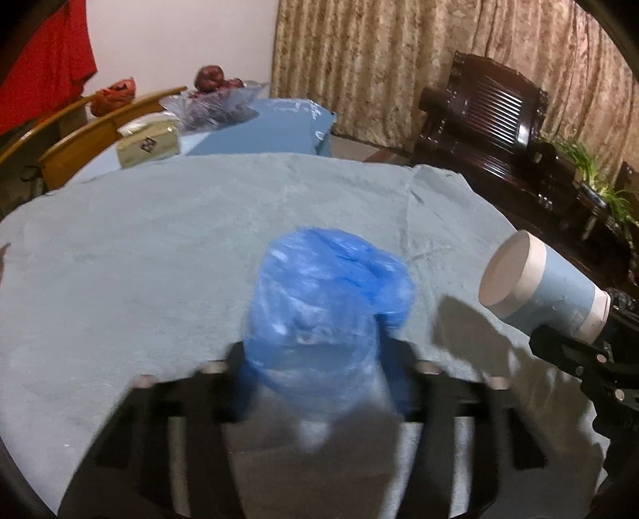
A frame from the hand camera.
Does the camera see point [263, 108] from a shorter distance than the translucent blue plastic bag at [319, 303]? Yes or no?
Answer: no
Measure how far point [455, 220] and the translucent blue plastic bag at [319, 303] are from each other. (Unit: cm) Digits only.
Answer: 22.0
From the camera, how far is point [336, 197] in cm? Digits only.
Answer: 25.1
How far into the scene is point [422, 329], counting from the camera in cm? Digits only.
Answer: 15.3
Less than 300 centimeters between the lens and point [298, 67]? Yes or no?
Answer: yes
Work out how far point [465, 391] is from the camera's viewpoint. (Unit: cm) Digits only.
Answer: 6.0
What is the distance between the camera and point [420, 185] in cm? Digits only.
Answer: 28.6
